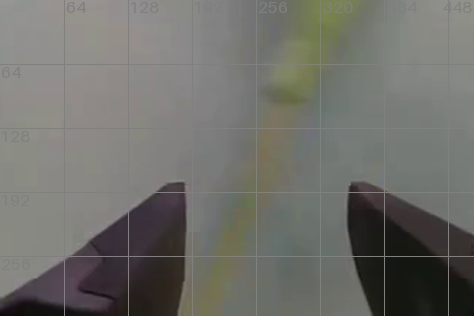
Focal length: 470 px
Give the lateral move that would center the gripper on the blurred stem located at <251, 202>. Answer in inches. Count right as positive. -0.2
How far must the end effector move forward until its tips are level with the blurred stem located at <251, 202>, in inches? 0.8
